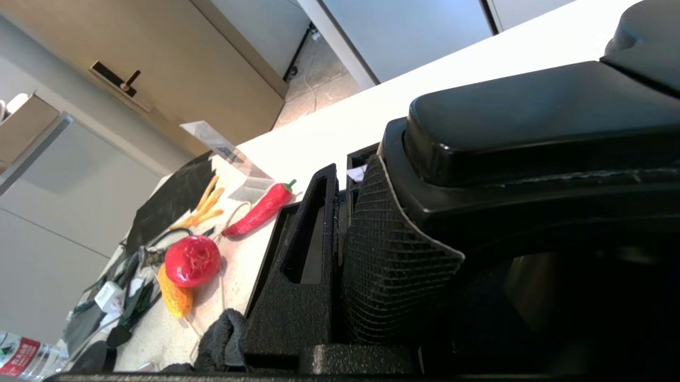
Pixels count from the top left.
Would a ruler show the red ball @ (192, 255) as wider than 200 mm?
=> nope
Let me check the distance from the red chili @ (279, 194) to the red ball @ (192, 255). [mm]
=> 155 mm
